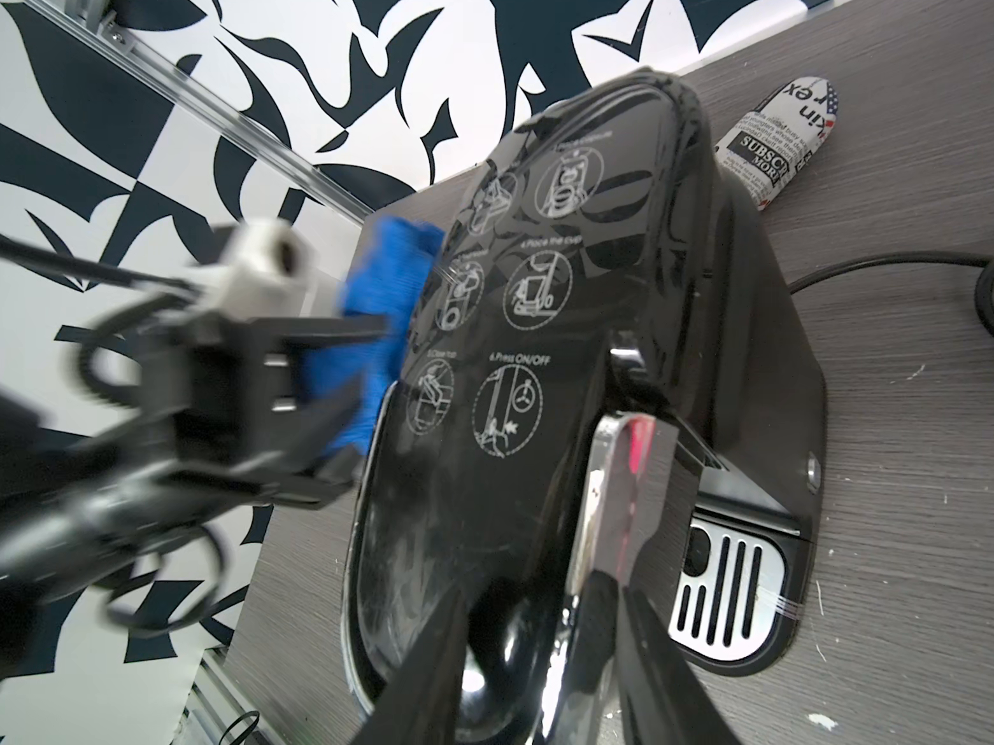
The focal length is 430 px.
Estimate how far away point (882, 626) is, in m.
0.223
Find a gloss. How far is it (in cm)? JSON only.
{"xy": [381, 313], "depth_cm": 19.3}
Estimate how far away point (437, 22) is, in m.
0.492
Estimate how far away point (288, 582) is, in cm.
57.8
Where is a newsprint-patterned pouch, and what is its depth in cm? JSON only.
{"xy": [781, 141], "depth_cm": 29.8}
